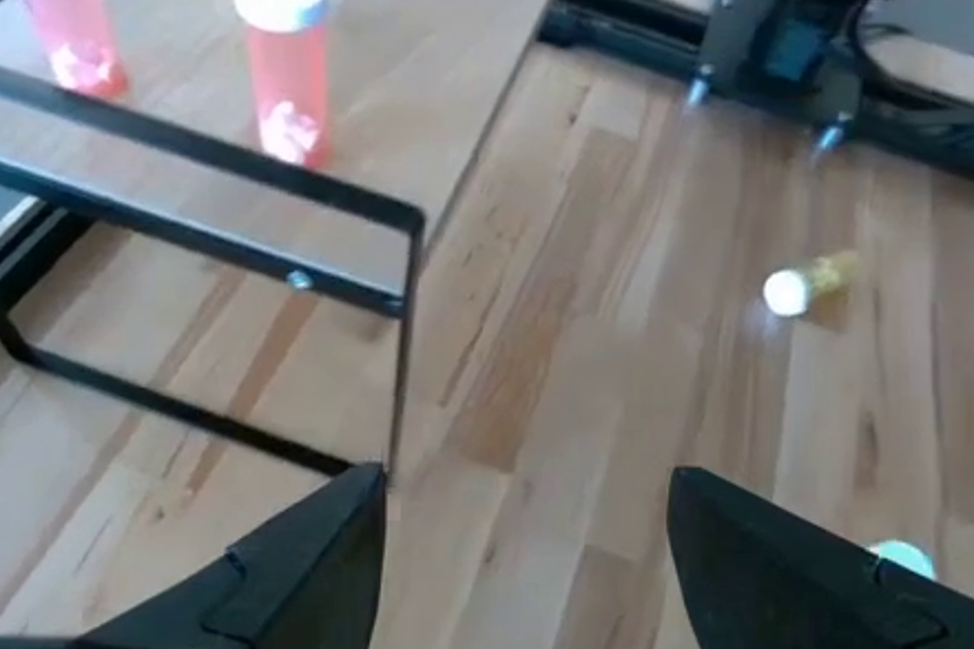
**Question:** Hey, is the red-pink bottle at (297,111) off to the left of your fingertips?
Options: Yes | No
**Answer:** Yes

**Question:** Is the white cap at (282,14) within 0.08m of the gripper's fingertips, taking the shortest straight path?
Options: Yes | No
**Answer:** No

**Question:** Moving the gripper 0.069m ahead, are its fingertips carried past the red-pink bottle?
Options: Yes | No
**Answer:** No

